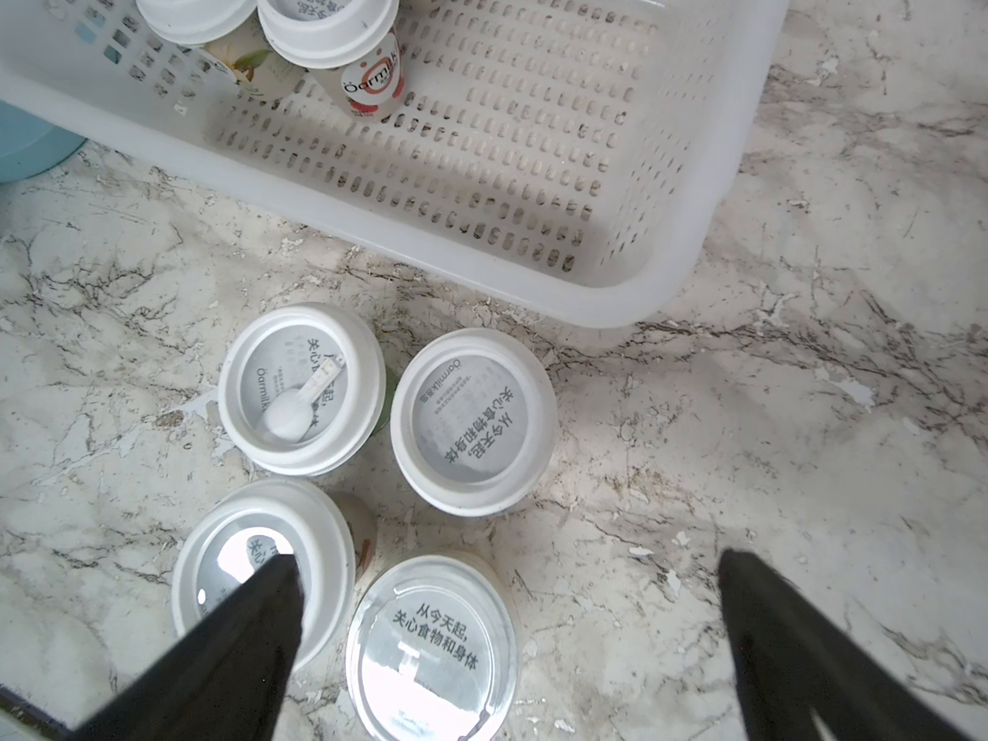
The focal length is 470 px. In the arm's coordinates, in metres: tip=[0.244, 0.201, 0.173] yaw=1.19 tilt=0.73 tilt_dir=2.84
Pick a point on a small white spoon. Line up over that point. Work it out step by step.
Small white spoon: pixel (297, 402)
Going straight down, the gripper lands at: (523, 504)
Gap right in the image ≈ -0.097 m
Gap up in the image ≈ 0.044 m
Image right, in the arm's axes = (cos(yaw), sin(yaw)) = (cos(1.19), sin(1.19)) = (0.372, 0.928)
Image up, in the arm's axes = (-sin(yaw), cos(yaw)) = (-0.928, 0.372)
Move = gap right × image right + gap up × image up = -0.097 × (0.372, 0.928) + 0.044 × (-0.928, 0.372) = (-0.077, -0.074) m
New position = tip + move = (0.244, 0.201) + (-0.077, -0.074) = (0.167, 0.127) m
Length of the move = √((-0.077)² + (-0.074)²) = 0.107 m
Lined up before moving (within 0.02 m)? 0.107 ≥ 0.02, so no
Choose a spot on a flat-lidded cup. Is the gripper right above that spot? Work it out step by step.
Flat-lidded cup: pixel (431, 651)
Going straight down, the gripper lands at: (523, 504)
Gap right in the image ≈ -0.036 m
Gap up in the image ≈ -0.049 m
Image right, in the arm's axes = (cos(yaw), sin(yaw)) = (cos(1.19), sin(1.19)) = (0.372, 0.928)
Image up, in the arm's axes = (-sin(yaw), cos(yaw)) = (-0.928, 0.372)
Move = gap right × image right + gap up × image up = -0.036 × (0.372, 0.928) + (-0.049) × (-0.928, 0.372) = (0.032, -0.052) m
New position = tip + move = (0.244, 0.201) + (0.032, -0.052) = (0.276, 0.149) m
Length of the move = √(0.032² + (-0.052)²) = 0.061 m
Lined up (within 0.02 m)? 0.061 ≥ 0.02, so no
